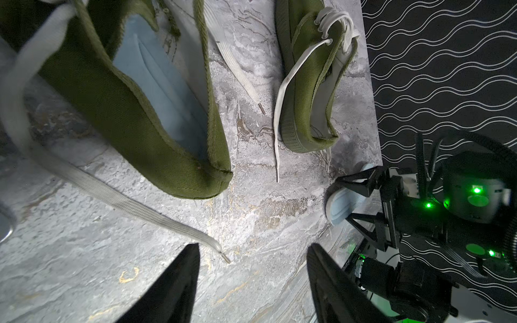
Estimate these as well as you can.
[request] Left/right offset of the green shoe at [315, 65] with respect to the end effector? No need to be exact. Use a full sentence.
[reply] The sideways correction needed to align the end effector with the green shoe at [315, 65] is 8 centimetres right.
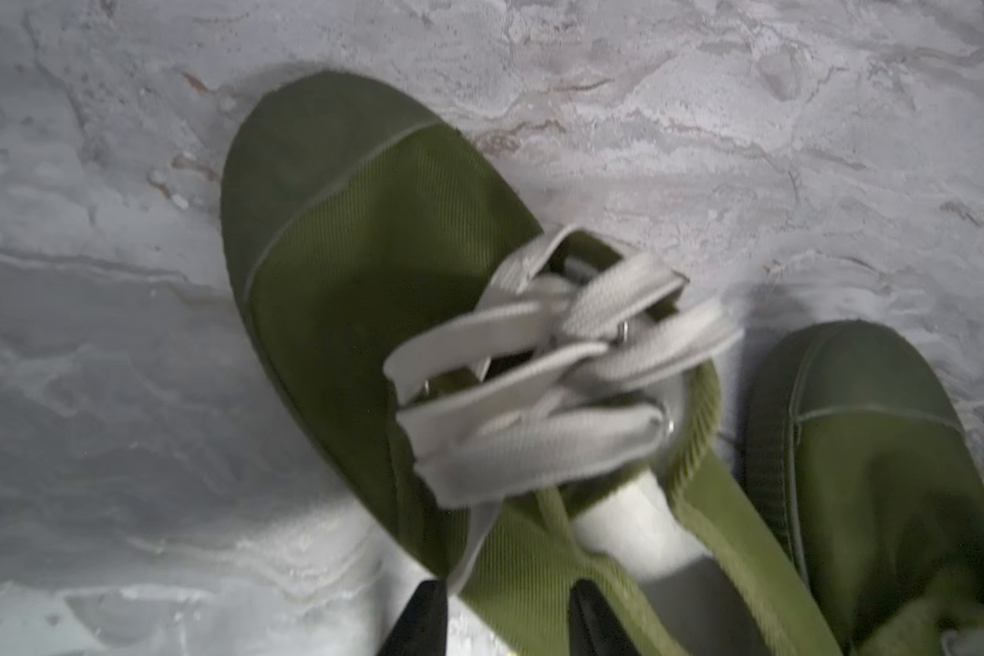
[request] Left/right offset of the green shoe at [863, 484] with respect to the end effector? No need to be exact. Use a full sentence.
[reply] The sideways correction needed to align the end effector with the green shoe at [863, 484] is 13 centimetres right.
